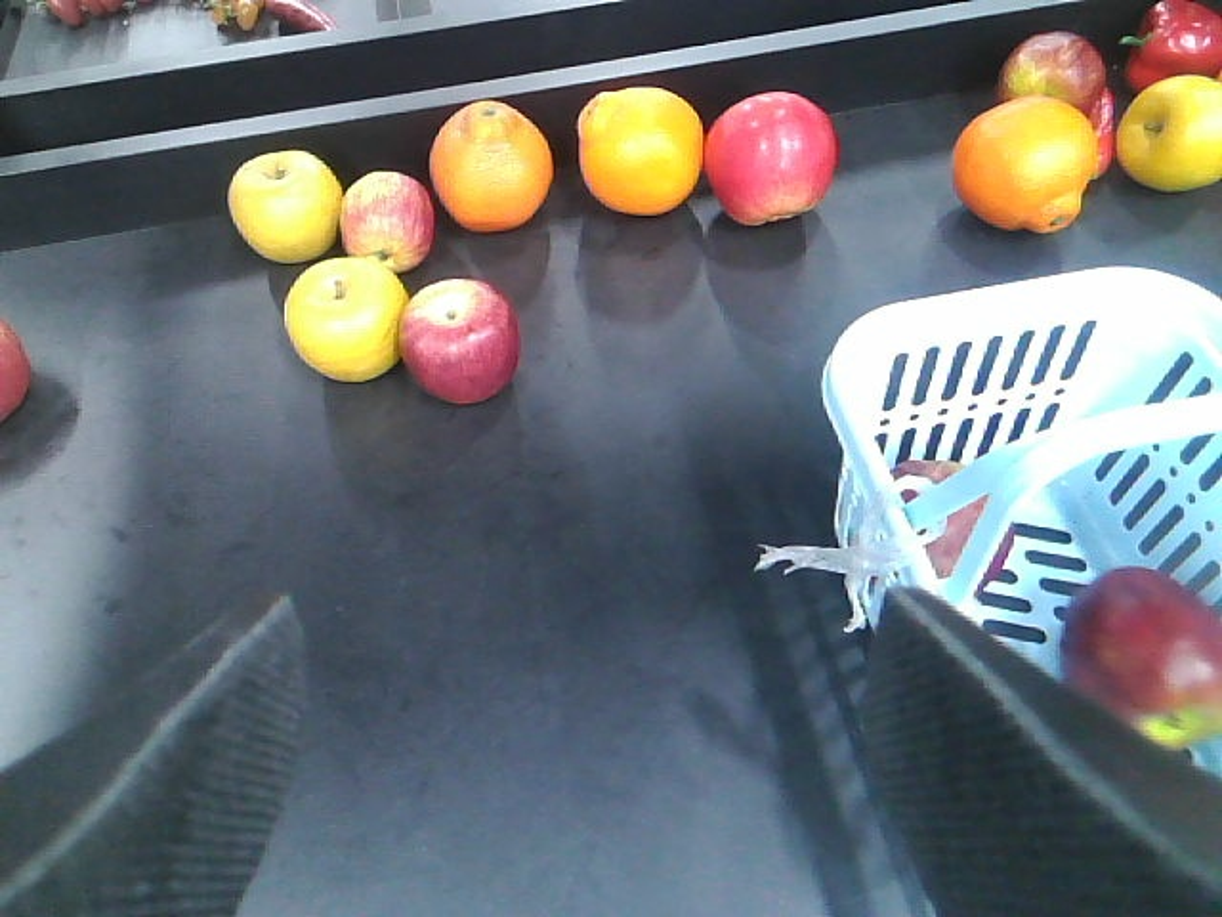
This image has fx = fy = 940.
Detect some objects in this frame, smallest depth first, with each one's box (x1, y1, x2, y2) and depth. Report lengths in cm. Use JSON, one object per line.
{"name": "red apple", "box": [1060, 567, 1222, 747], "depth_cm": 43.5}
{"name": "white plastic basket", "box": [823, 267, 1222, 676], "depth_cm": 51.7}
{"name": "red apple", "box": [399, 279, 519, 405], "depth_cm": 58.4}
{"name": "yellow apple", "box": [284, 256, 409, 382], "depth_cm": 60.4}
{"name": "orange fruit", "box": [953, 96, 1098, 233], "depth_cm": 63.8}
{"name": "red apple", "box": [705, 92, 840, 225], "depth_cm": 65.5}
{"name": "yellow apple", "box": [1117, 75, 1222, 193], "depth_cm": 66.1}
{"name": "red apple", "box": [340, 170, 435, 273], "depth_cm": 66.8}
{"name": "orange fruit", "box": [577, 86, 705, 216], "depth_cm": 67.2}
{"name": "yellow apple", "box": [227, 149, 342, 264], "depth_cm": 67.6}
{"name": "orange fruit", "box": [430, 99, 554, 233], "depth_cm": 67.7}
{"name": "red apple", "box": [997, 31, 1107, 115], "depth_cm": 70.3}
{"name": "red bell pepper", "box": [1121, 0, 1222, 92], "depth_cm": 72.5}

